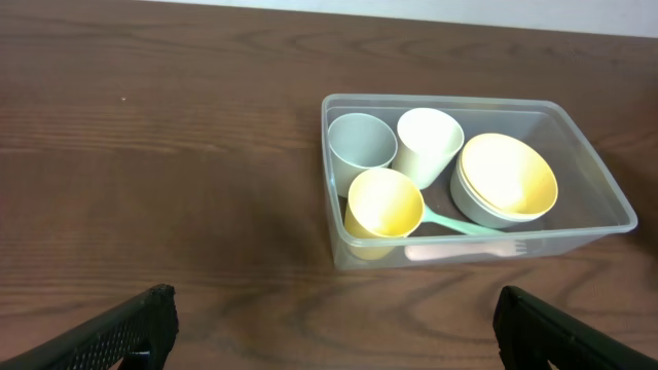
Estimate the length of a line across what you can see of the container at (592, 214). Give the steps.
Real size ≈ 19.4 cm
Edges: (474, 97), (484, 260)
Apparent size = √((484 − 474)² + (260 − 97)²) = 163 px
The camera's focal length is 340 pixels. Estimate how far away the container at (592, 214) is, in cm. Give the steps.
Distance = focal length × real size / apparent size = 340 × 19.4 / 163 = 40.5 cm
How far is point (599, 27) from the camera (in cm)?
73.7
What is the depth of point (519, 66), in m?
0.639
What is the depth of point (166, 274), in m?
0.340
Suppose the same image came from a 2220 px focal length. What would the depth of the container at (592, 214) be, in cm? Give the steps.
Distance = focal length × real size / apparent size = 2220 × 19.4 / 163 = 264.2 cm
